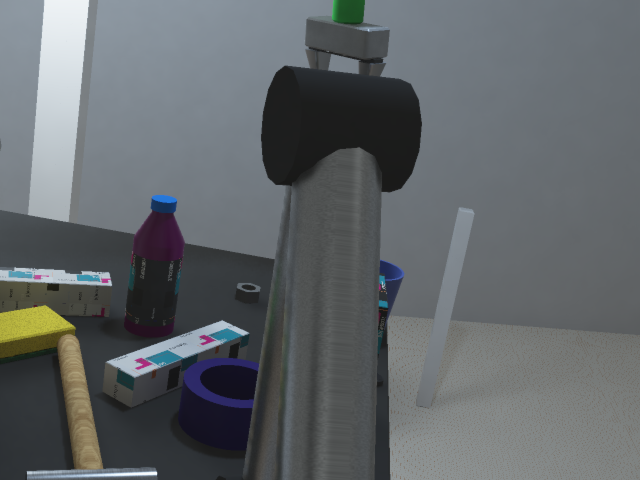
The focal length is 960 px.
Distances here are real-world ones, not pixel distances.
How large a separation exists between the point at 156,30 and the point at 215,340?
2.436 meters

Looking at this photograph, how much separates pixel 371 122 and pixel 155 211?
604 millimetres

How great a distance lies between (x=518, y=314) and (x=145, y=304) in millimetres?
3062

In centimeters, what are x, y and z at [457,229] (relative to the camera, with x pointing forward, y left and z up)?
(297.9, -42.8, 3.3)

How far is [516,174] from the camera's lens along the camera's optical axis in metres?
3.799

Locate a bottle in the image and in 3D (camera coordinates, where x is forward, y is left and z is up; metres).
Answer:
(155,272), at (1.137, 0.196, -0.039)

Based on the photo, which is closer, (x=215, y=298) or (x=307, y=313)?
(x=307, y=313)

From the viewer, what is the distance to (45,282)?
1.161m

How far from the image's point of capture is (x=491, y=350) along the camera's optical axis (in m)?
3.731

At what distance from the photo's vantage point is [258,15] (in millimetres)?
3392

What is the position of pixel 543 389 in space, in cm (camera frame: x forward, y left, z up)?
(346.8, -81.0, -54.2)

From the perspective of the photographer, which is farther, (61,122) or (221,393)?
(61,122)

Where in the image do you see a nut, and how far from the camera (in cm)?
[247,293], 131.2 cm

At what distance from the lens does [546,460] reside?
2.972m

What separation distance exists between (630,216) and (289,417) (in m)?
3.683

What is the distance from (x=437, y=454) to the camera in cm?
289.3

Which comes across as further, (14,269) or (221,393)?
(14,269)

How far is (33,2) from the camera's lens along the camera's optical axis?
3.231 m

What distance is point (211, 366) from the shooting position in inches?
39.81
